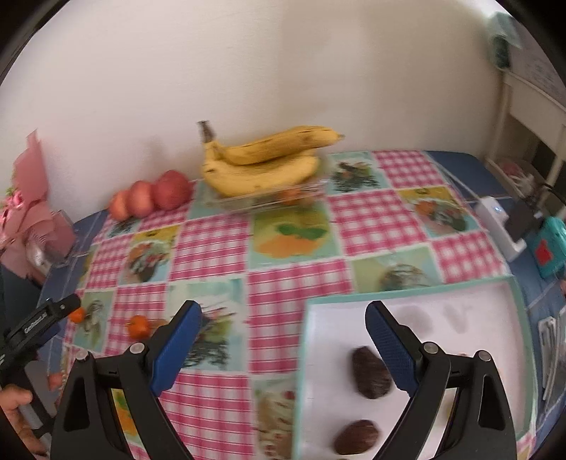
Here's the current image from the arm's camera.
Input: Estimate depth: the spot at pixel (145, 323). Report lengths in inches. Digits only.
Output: 9.1
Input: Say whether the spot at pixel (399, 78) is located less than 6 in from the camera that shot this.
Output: No.
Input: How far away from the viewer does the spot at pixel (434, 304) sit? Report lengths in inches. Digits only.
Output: 7.9
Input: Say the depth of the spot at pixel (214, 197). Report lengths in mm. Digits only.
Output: 292
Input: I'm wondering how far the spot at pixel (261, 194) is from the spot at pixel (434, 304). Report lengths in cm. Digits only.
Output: 26.0
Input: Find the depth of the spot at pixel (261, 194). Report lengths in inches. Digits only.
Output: 11.1
